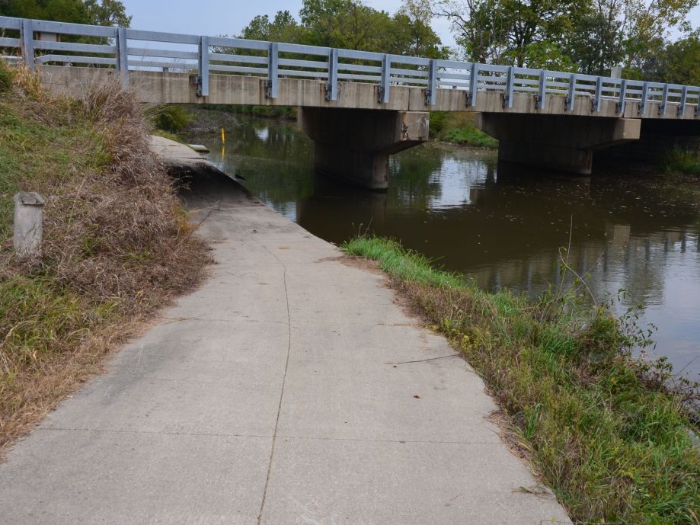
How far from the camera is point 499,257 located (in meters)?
14.9

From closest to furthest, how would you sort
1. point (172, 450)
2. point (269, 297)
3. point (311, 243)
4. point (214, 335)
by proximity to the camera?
point (172, 450)
point (214, 335)
point (269, 297)
point (311, 243)

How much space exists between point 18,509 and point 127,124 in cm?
909

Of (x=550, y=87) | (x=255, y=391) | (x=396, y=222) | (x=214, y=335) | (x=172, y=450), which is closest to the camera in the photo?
(x=172, y=450)

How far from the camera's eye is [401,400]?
199 inches

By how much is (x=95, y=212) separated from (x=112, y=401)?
349 centimetres

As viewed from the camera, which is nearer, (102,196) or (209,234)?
(102,196)

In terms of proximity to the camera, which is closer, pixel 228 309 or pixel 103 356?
pixel 103 356

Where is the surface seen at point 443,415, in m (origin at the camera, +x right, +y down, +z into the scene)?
(0.67, 1.09, 4.84)

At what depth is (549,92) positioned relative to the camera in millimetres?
26683

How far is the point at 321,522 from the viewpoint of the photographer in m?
3.50

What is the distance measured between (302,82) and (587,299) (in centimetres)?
1093

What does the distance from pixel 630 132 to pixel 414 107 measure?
12614 millimetres

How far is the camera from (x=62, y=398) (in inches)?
185

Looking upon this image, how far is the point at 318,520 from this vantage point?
351 centimetres

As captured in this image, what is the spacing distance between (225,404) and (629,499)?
8.73ft

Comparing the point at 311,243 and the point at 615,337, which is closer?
the point at 615,337

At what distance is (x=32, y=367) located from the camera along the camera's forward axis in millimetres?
4927

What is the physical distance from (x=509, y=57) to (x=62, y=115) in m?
40.5

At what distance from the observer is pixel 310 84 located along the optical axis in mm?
19107

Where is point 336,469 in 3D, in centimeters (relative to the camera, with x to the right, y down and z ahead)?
(-8, 122, 400)

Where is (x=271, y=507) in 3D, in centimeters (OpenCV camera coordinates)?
(-41, 129, 358)

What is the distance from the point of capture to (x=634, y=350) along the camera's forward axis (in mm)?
8307
